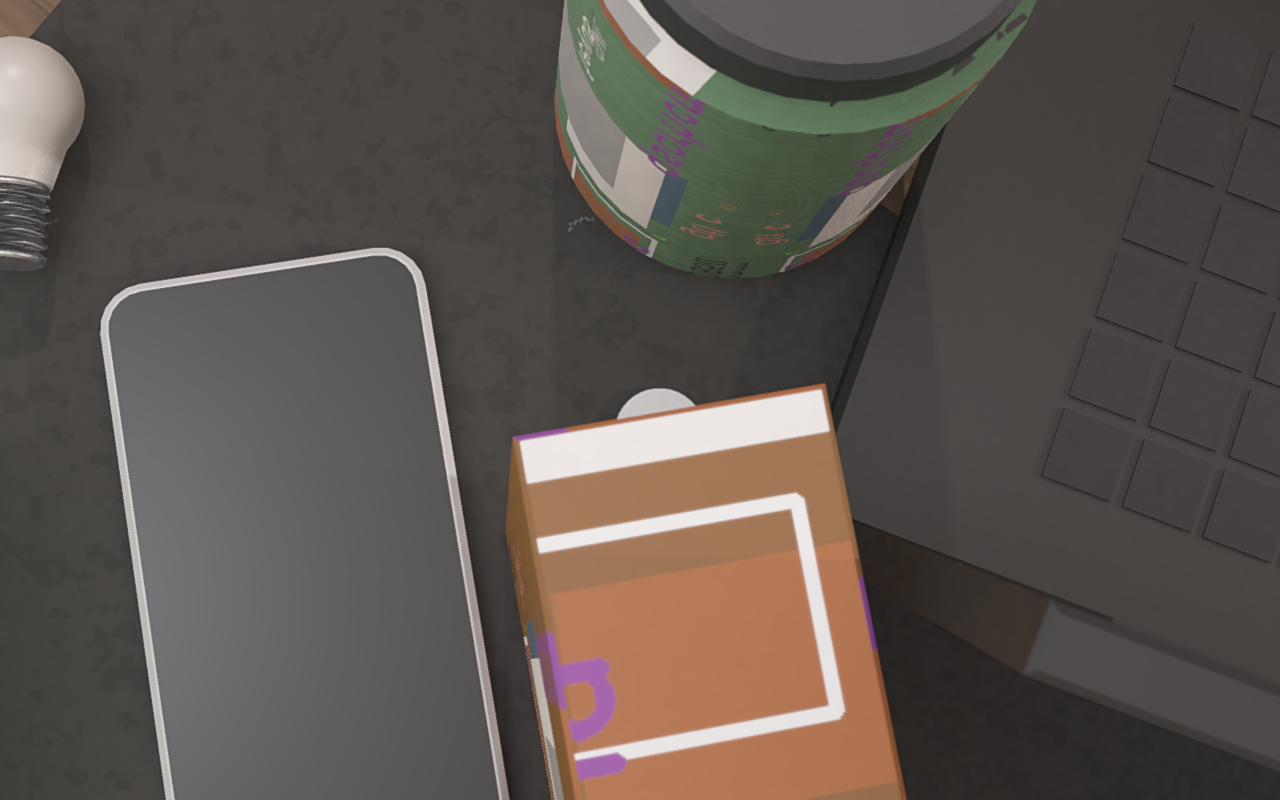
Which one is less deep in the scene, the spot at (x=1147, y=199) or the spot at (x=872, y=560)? spot at (x=872, y=560)
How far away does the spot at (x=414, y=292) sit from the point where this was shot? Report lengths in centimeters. 40.8
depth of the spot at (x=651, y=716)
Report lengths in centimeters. 23.0
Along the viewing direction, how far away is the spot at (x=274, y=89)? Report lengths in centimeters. 42.0
